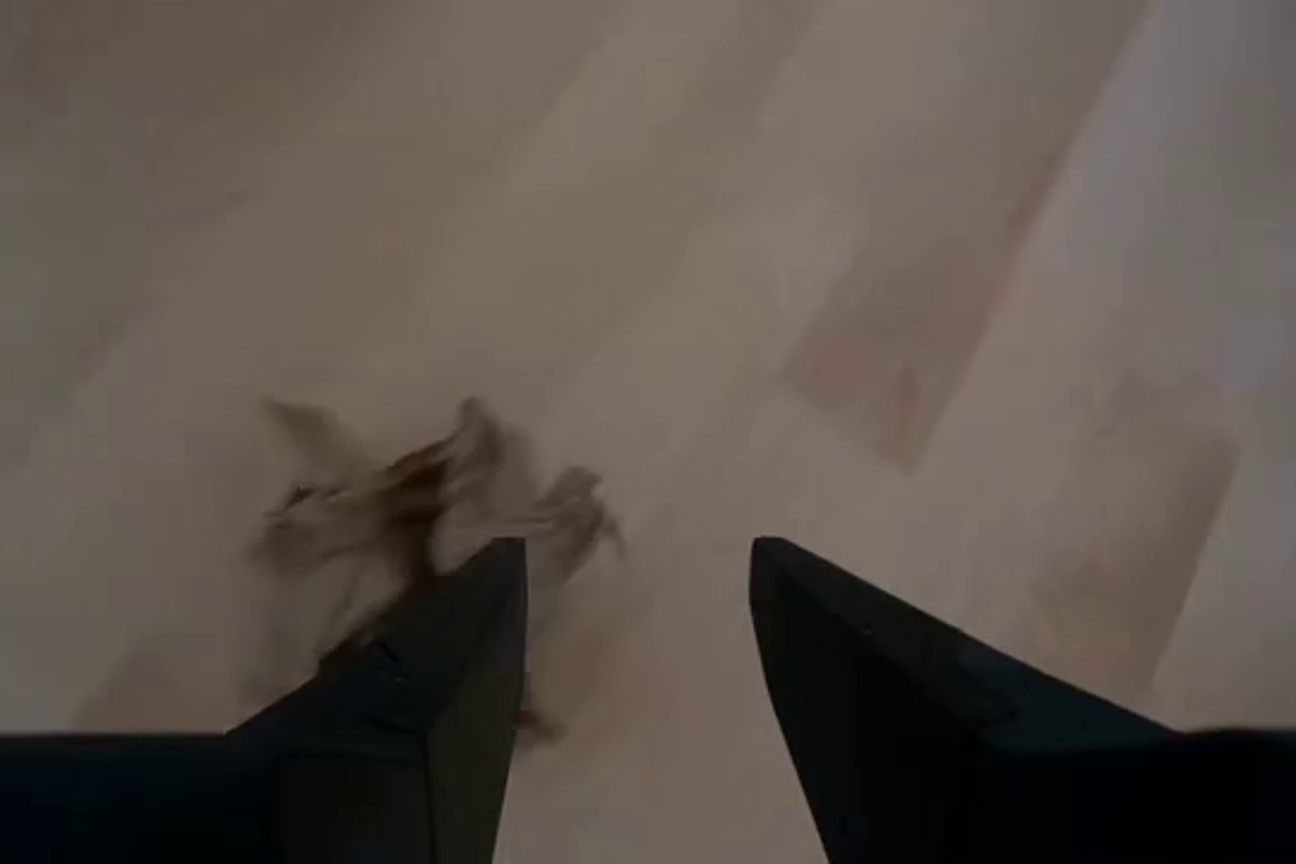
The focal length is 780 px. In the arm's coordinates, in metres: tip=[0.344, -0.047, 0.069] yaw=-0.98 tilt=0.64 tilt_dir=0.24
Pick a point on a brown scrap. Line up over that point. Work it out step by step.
Brown scrap: pixel (421, 490)
Where the gripper would land: (546, 595)
Offset right in the image ~ -0.029 m
Offset up in the image ~ 0.022 m
Image right, in the arm's axes = (cos(yaw), sin(yaw)) = (cos(-0.98), sin(-0.98)) = (0.557, -0.830)
Image up, in the arm's axes = (-sin(yaw), cos(yaw)) = (0.830, 0.557)
Move = offset right * image right + offset up * image up = -0.029 * (0.557, -0.830) + 0.022 * (0.830, 0.557) = (0.002, 0.036) m
Goal = tip + move = (0.344, -0.047) + (0.002, 0.036) = (0.346, -0.011) m
Length of the move = sqrt(0.002**2 + 0.036**2) = 0.036 m
Lined up before moving (within 0.02 m)? 0.036 >= 0.02, so no
